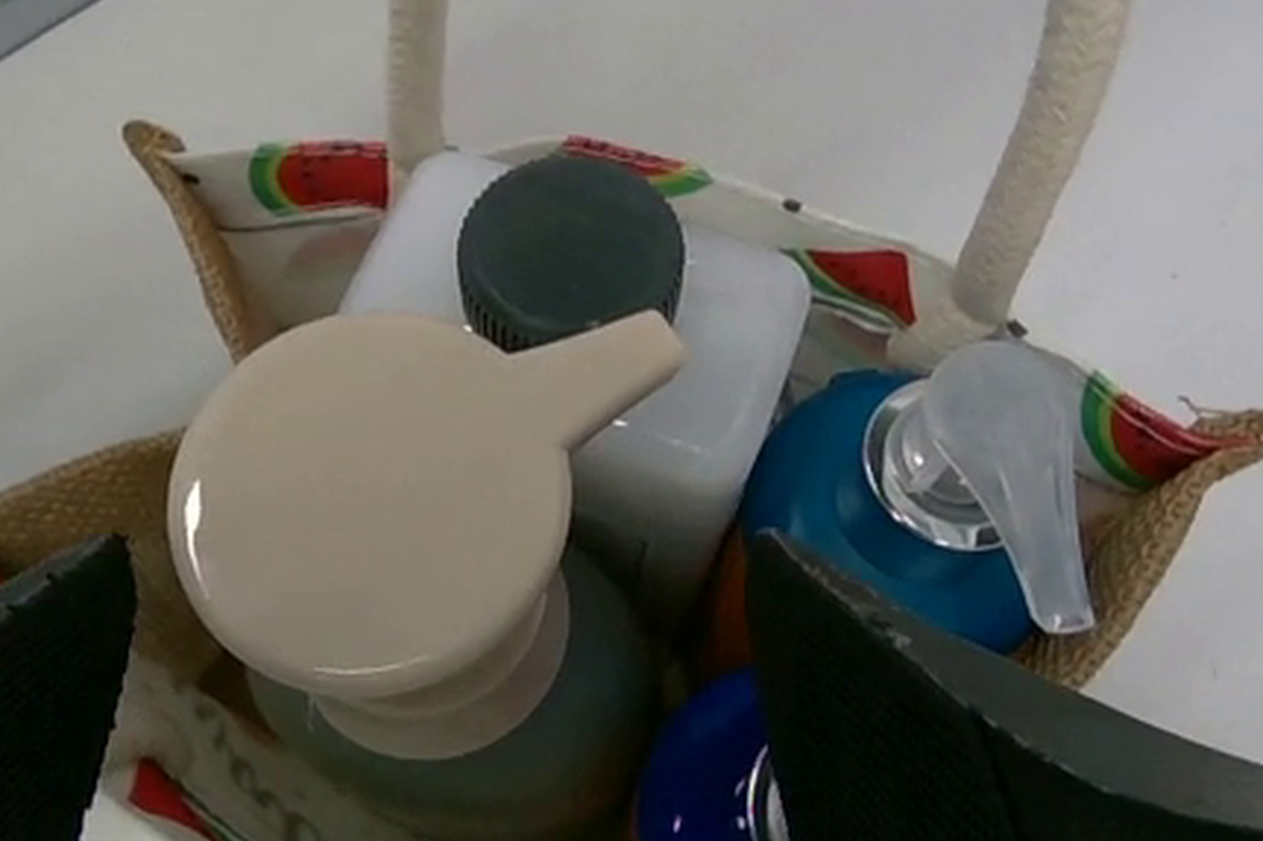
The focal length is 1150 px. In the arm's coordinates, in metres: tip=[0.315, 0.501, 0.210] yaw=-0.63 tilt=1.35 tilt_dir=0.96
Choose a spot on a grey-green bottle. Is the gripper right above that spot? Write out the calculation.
Grey-green bottle: at (508, 763)
Spot straight below the gripper: (434, 558)
Gap right in the image ≈ 0.008 m
Gap up in the image ≈ -0.016 m
Image right, in the arm's axes = (cos(yaw), sin(yaw)) = (cos(-0.63), sin(-0.63)) = (0.808, -0.589)
Image up, in the arm's axes = (-sin(yaw), cos(yaw)) = (0.589, 0.808)
Move = gap right × image right + gap up × image up = 0.008 × (0.808, -0.589) + (-0.016) × (0.589, 0.808) = (-0.003, -0.018) m
Goal = tip + move = (0.315, 0.501) + (-0.003, -0.018) = (0.312, 0.483) m
Distance to move = √((-0.003)² + (-0.018)²) = 0.018 m
Lined up (within 0.02 m)? 0.018 < 0.02, so yes
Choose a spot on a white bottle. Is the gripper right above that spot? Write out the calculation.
White bottle: at (710, 394)
Spot straight below the gripper: (434, 558)
Gap right in the image ≈ 0.042 m
Gap up in the image ≈ 0.036 m
Image right, in the arm's axes = (cos(yaw), sin(yaw)) = (cos(-0.63), sin(-0.63)) = (0.808, -0.589)
Image up, in the arm's axes = (-sin(yaw), cos(yaw)) = (0.589, 0.808)
Move = gap right × image right + gap up × image up = 0.042 × (0.808, -0.589) + 0.036 × (0.589, 0.808) = (0.055, 0.004) m
Goal = tip + move = (0.315, 0.501) + (0.055, 0.004) = (0.370, 0.505) m
Distance to move = √(0.055² + 0.004²) = 0.055 m
Lined up (within 0.02 m)? 0.055 ≥ 0.02, so no
